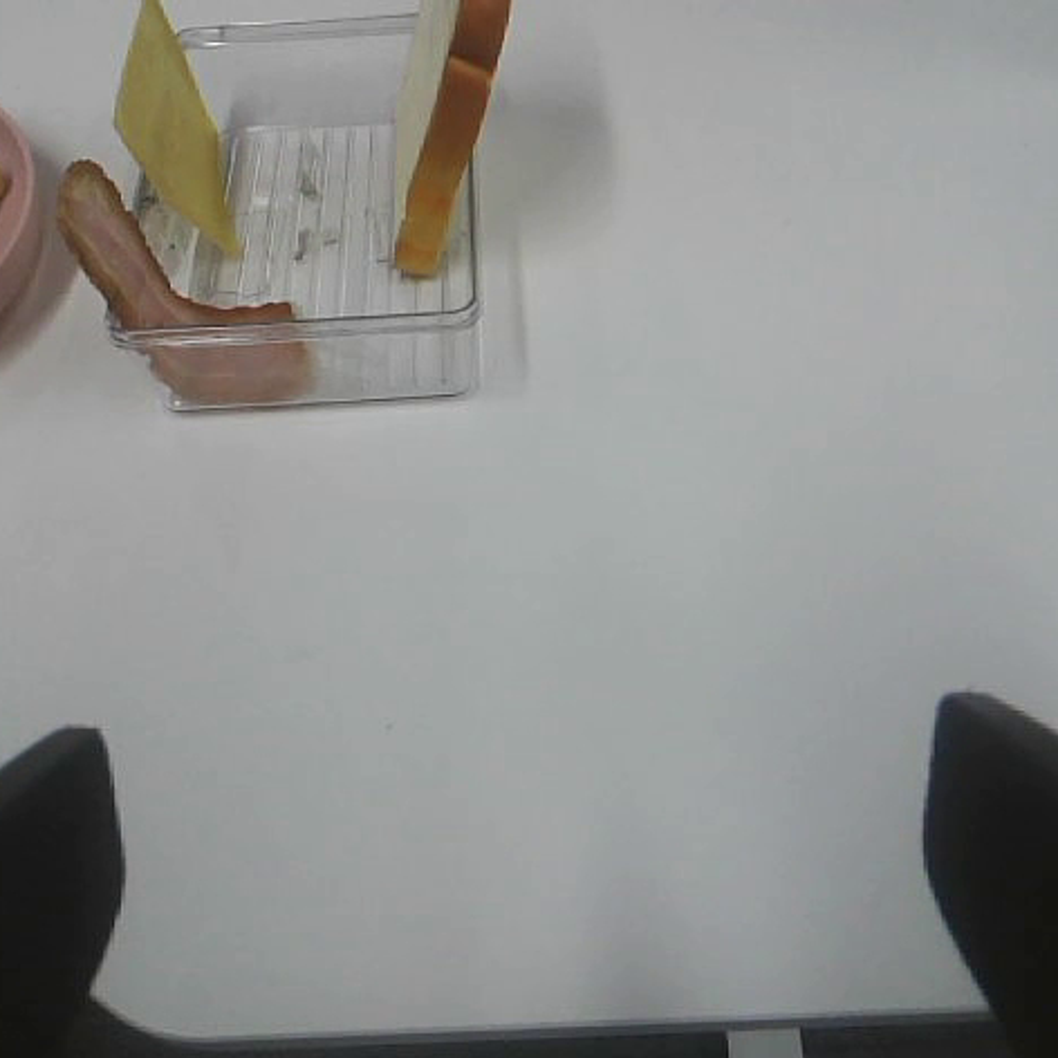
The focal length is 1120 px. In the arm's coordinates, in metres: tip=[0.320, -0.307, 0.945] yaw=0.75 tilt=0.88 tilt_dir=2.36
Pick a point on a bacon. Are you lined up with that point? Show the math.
Bacon: pixel (97, 225)
Where the gripper would land, going straight down: (520, 999)
Gap right in the picture ≈ -0.142 m
Gap up in the picture ≈ 0.241 m
Picture right, in the arm's axes = (cos(yaw), sin(yaw)) = (cos(0.75), sin(0.75)) = (0.732, 0.682)
Picture up, in the arm's axes = (-sin(yaw), cos(yaw)) = (-0.682, 0.732)
Move = gap right × picture right + gap up × picture up = -0.142 × (0.732, 0.682) + 0.241 × (-0.682, 0.732) = (-0.268, 0.080) m
Target = tip + move = (0.320, -0.307) + (-0.268, 0.080) = (0.052, -0.227) m
Length of the move = √((-0.268)² + 0.080²) = 0.280 m
Lined up (within 0.02 m)? 0.280 ≥ 0.02, so no
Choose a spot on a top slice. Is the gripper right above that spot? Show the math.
Top slice: pixel (442, 101)
Where the gripper would land, going straight down: (520, 999)
Gap right in the picture ≈ -0.024 m
Gap up in the picture ≈ 0.291 m
Picture right, in the arm's axes = (cos(yaw), sin(yaw)) = (cos(0.75), sin(0.75)) = (0.732, 0.682)
Picture up, in the arm's axes = (-sin(yaw), cos(yaw)) = (-0.682, 0.732)
Move = gap right × picture right + gap up × picture up = -0.024 × (0.732, 0.682) + 0.291 × (-0.682, 0.732) = (-0.216, 0.197) m
Target = tip + move = (0.320, -0.307) + (-0.216, 0.197) = (0.104, -0.110) m
Length of the move = √((-0.216)² + 0.197²) = 0.292 m
Lined up (within 0.02 m)? 0.292 ≥ 0.02, so no
